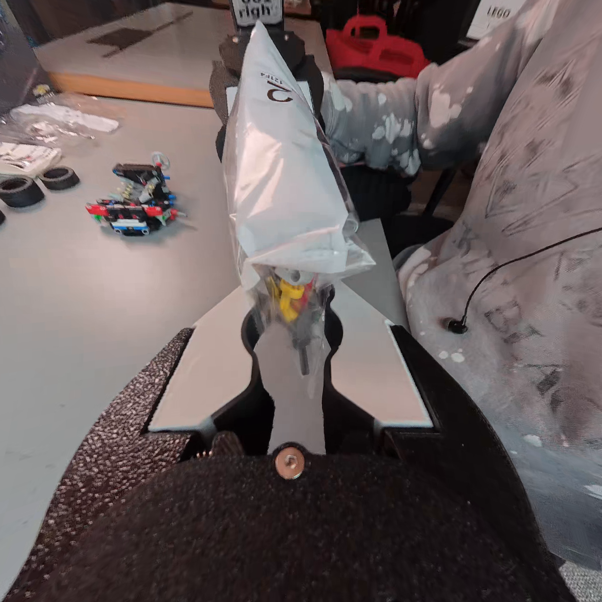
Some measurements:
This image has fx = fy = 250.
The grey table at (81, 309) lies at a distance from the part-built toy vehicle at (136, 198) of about 16.1 centimeters.
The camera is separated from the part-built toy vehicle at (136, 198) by 33.2 centimeters.
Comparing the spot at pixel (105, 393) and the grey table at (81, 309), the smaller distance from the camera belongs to the spot at pixel (105, 393).
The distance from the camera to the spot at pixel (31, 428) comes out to 19.6 centimeters.
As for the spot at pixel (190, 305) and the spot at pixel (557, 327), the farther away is the spot at pixel (190, 305).
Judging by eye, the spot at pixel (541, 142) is 19.1 centimeters from the camera.
